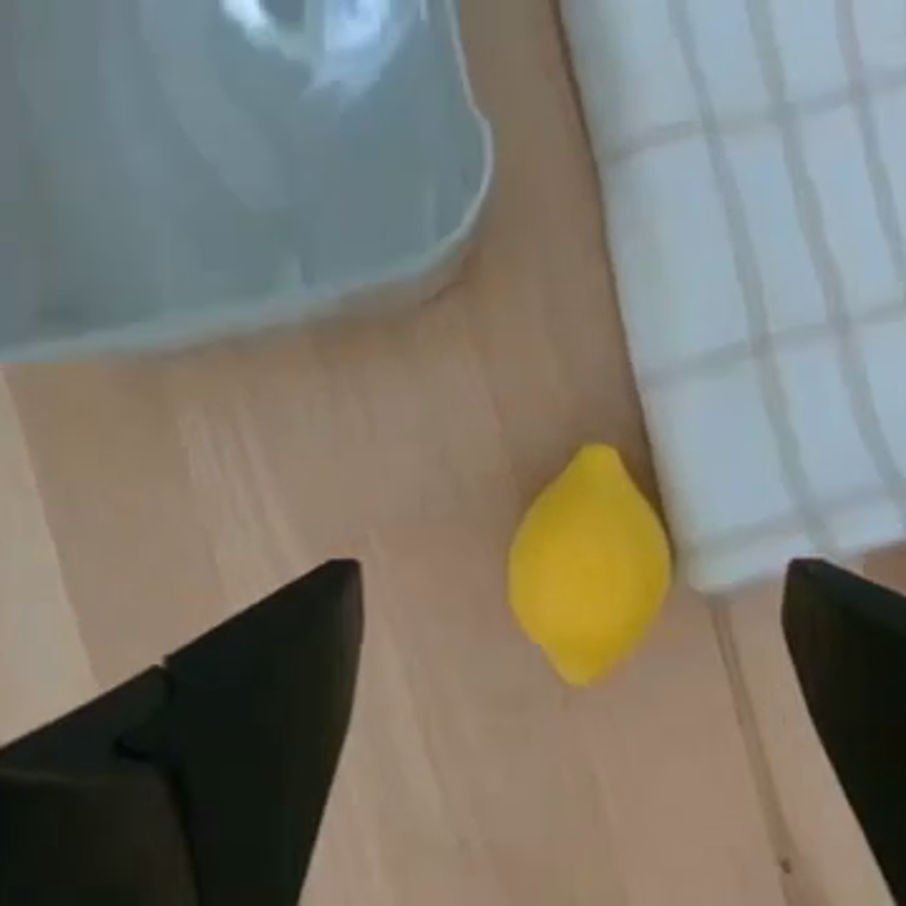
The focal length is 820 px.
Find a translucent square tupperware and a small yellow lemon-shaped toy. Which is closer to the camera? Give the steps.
Translucent square tupperware: pixel (117, 174), depth ≈ 23.6 cm
Small yellow lemon-shaped toy: pixel (587, 570), depth ≈ 21.1 cm
Depths: 21.1 < 23.6
Closer to the camera: small yellow lemon-shaped toy
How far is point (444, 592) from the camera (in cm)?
24.2
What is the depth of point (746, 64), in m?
0.220
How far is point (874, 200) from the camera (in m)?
0.225
